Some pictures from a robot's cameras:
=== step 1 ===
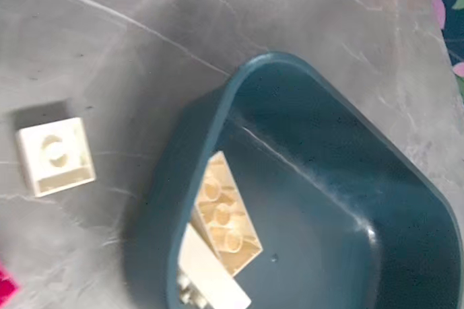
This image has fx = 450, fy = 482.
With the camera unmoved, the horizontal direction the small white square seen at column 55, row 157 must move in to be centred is right.
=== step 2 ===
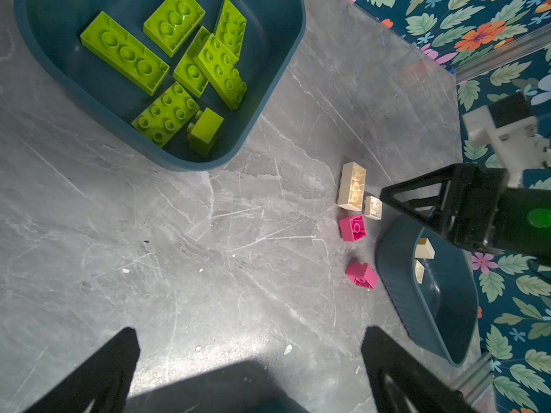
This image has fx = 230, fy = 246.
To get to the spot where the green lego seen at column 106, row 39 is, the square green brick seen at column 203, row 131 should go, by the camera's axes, 8.1 centimeters to the left, 7.1 centimeters up and 1.6 centimeters back.
